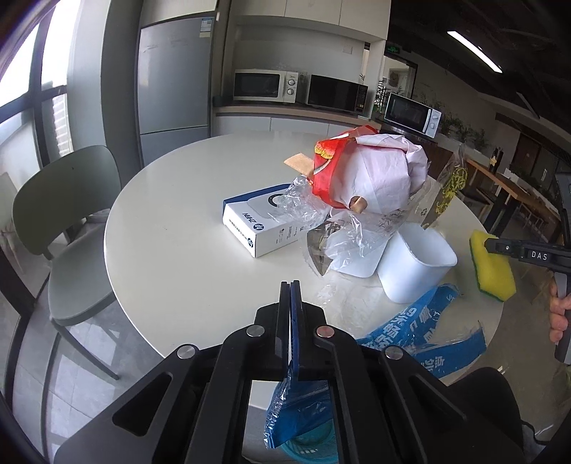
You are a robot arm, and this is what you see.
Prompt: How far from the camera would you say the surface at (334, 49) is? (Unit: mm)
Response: 1342 mm.

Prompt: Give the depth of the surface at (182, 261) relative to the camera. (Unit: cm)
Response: About 20.4 cm.

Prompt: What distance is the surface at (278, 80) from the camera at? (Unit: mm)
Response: Roughly 1227 mm.

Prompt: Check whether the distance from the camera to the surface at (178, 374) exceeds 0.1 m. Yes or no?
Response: No.

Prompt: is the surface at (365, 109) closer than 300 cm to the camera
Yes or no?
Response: Yes.

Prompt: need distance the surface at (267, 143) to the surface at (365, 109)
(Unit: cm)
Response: It comes to 127.2 cm.

